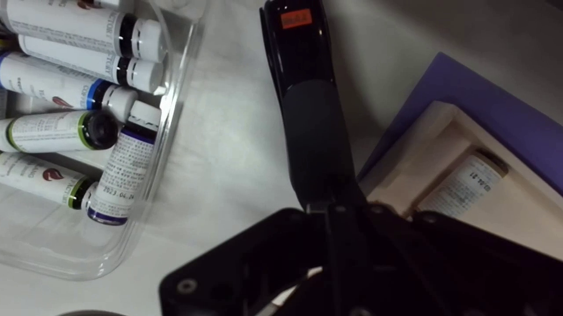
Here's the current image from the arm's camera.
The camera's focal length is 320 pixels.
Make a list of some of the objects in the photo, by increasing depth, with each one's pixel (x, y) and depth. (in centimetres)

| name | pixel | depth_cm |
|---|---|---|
| small bottle | [82, 23] | 16.4 |
| small bottle | [77, 131] | 18.2 |
| small bottle | [145, 76] | 19.0 |
| small bottle | [70, 89] | 19.1 |
| small bottle | [8, 41] | 19.4 |
| small bottle | [126, 167] | 19.7 |
| small bottle | [3, 93] | 20.5 |
| clear plastic tray | [38, 235] | 20.5 |
| small bottle | [477, 174] | 20.7 |
| small bottle | [24, 172] | 20.8 |
| purple board | [536, 139] | 22.8 |

